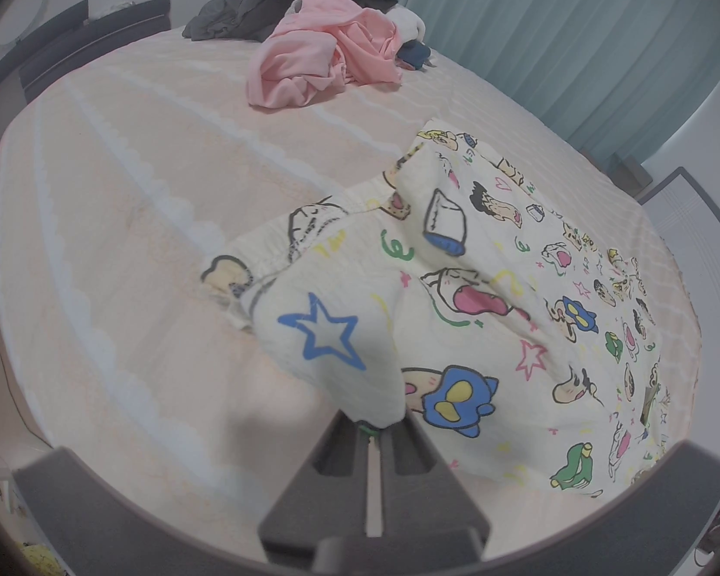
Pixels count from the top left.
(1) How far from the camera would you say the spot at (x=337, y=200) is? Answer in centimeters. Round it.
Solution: Estimated at 14 cm.
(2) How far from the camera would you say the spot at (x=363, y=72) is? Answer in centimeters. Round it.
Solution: Estimated at 21 cm.
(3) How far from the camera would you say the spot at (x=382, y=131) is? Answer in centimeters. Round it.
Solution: Estimated at 19 cm.
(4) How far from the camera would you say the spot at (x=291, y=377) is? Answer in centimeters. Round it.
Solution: Estimated at 9 cm.
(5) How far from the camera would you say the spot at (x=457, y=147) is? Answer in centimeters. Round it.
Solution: Estimated at 20 cm.
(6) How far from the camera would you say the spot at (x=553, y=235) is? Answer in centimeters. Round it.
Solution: Estimated at 20 cm.
